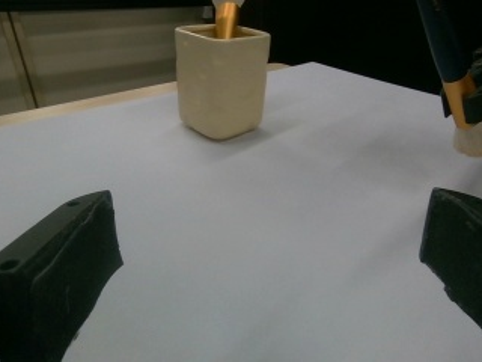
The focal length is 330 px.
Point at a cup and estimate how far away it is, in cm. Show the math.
Location: (222, 64)
Endpoints: (214, 139), (222, 40)
Apparent span = √((222 - 214)² + (139 - 40)²) = 99 px
True span ≈ 10.2 cm
Distance from the camera = focal length × true span / apparent span = 330 × 10.2 / 99 = 34.0 cm
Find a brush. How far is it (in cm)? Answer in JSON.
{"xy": [476, 138], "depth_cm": 25.4}
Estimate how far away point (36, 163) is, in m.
0.311
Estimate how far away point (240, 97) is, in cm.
34.6
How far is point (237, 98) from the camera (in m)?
0.345
